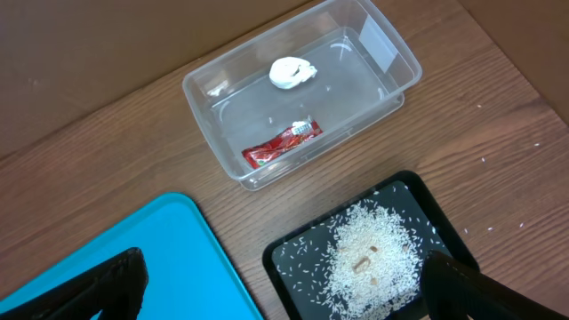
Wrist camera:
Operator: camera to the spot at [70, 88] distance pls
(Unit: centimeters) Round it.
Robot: 47
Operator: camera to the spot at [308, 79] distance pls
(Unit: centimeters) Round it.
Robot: 53
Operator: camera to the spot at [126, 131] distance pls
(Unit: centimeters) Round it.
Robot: 53
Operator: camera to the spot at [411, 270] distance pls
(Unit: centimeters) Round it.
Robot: 44
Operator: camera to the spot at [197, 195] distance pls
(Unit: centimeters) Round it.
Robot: 50
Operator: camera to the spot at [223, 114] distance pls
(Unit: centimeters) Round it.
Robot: 53
